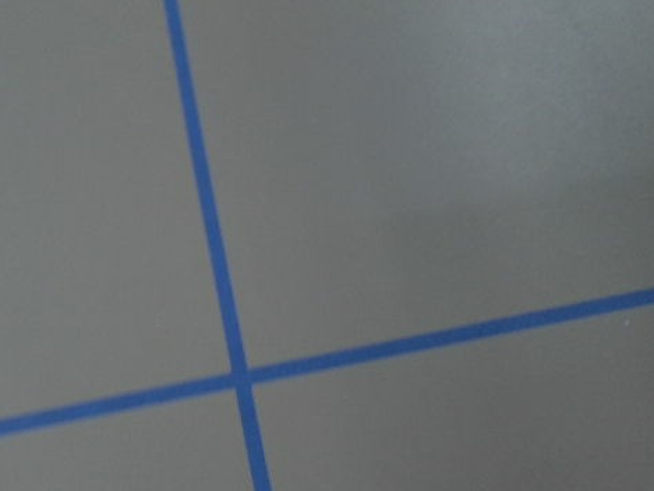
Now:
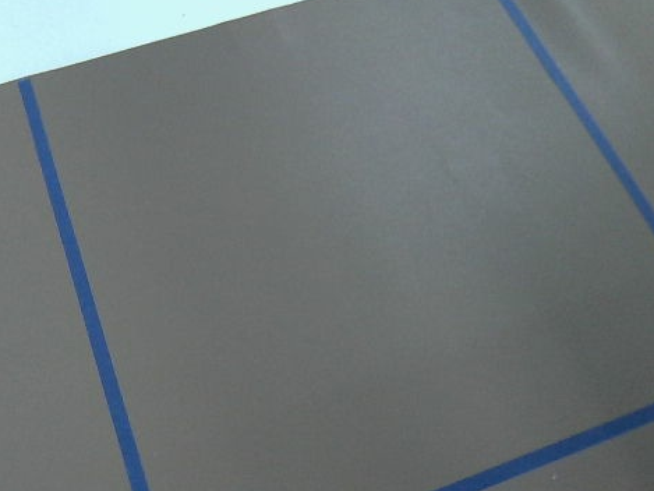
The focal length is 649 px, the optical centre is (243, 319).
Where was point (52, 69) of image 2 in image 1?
out of view
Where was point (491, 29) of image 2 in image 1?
out of view
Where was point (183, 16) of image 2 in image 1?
out of view
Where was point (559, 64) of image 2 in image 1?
out of view
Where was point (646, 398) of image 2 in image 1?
out of view
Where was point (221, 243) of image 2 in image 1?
out of view
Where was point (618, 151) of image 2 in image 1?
out of view
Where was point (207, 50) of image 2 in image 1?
out of view
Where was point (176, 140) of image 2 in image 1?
out of view
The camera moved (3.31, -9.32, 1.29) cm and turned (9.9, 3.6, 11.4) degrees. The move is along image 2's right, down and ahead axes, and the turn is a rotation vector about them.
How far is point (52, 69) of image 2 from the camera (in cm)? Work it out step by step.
In image 1: out of view, so can't triangulate
Depth ~ 51.1 cm
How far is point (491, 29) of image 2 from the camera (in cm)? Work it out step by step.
In image 1: out of view, so can't triangulate
Depth ~ 53.4 cm
